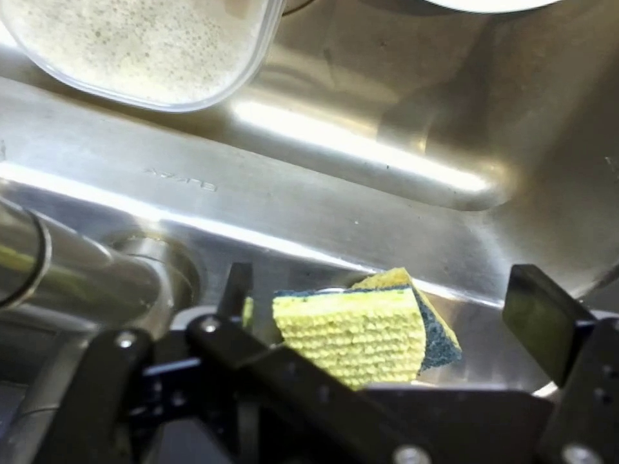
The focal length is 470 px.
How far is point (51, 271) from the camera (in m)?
0.133
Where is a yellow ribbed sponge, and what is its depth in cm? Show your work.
Position in the image: (355, 329)
Opposite edges: (285, 342), (425, 334)
Span in the image = √((425 − 285)² + (342 − 334)²) = 140 px
Actual span ≈ 6.6 cm
Distance = focal length × actual span ÷ span in the image = 470 × 6.6 ÷ 140 = 22.2 cm
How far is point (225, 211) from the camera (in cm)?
25.1
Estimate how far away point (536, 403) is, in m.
0.092
